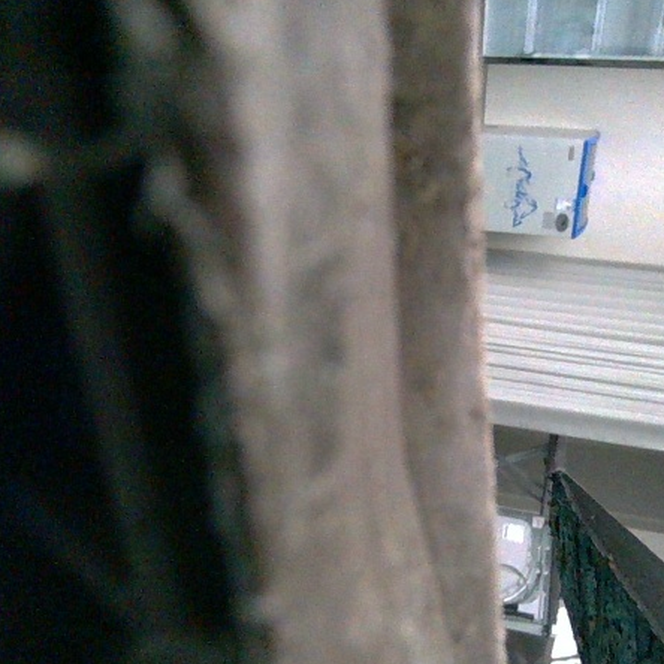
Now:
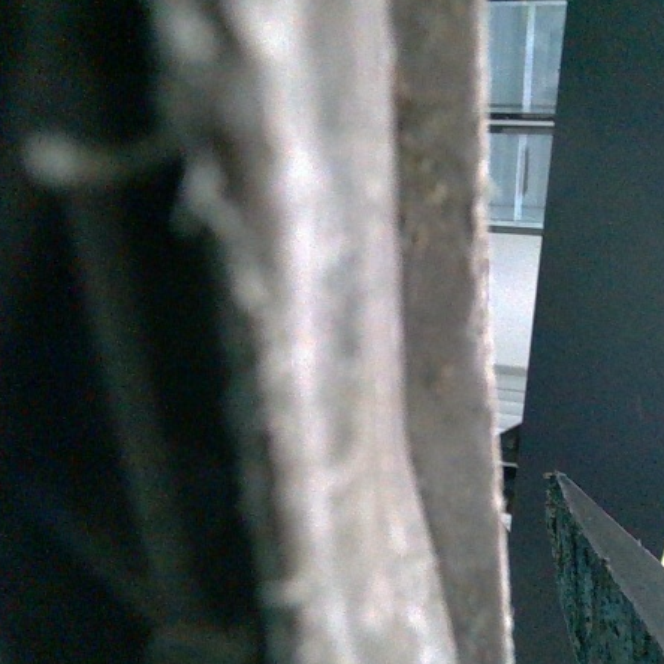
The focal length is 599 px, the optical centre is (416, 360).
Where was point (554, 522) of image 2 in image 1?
on the gripper
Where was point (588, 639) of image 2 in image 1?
on the gripper
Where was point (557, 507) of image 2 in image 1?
on the gripper
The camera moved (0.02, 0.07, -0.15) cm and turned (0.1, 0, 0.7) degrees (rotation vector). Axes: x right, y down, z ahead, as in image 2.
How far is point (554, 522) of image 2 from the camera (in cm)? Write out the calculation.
Same point in image 1: it moves with the camera, so can't triangulate
Depth ≈ 9.7 cm
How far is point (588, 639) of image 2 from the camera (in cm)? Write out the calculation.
Same point in image 1: it moves with the camera, so can't triangulate
Depth ≈ 8.3 cm
